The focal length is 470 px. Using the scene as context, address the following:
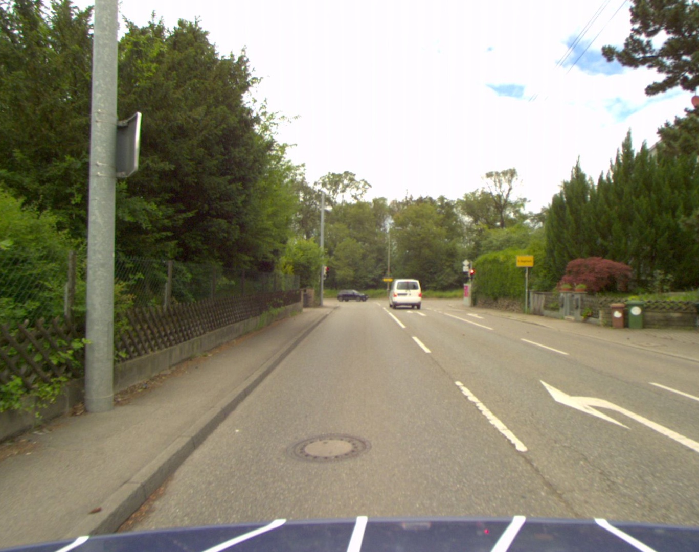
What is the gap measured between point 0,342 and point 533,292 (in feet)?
79.8

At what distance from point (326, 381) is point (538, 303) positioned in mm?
19435

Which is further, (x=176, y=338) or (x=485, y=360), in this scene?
(x=485, y=360)

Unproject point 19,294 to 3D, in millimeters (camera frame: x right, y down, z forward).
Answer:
(-3559, 199, 5154)

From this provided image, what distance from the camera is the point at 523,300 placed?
26.5 m

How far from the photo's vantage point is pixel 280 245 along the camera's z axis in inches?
627

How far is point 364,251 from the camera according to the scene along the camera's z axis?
240 feet

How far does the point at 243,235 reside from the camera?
38.9 feet

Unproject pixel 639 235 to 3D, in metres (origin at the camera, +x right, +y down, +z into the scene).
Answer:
(13.61, -1.86, 21.35)

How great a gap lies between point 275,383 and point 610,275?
63.6 ft

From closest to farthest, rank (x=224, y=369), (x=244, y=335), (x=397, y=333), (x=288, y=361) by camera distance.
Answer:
(x=224, y=369), (x=288, y=361), (x=244, y=335), (x=397, y=333)

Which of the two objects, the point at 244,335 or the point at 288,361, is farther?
the point at 244,335

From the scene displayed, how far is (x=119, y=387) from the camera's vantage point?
5.87 metres

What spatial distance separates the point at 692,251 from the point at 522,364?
1686cm

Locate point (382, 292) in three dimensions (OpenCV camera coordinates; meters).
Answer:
(4.89, 2.36, 66.78)

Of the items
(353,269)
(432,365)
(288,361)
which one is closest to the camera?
(432,365)

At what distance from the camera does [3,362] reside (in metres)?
4.03

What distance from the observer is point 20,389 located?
14.2ft

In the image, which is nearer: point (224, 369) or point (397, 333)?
point (224, 369)

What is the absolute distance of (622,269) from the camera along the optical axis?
20.9m

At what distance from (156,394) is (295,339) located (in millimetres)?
6543

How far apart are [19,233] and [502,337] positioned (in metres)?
12.9

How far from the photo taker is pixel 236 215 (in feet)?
33.9
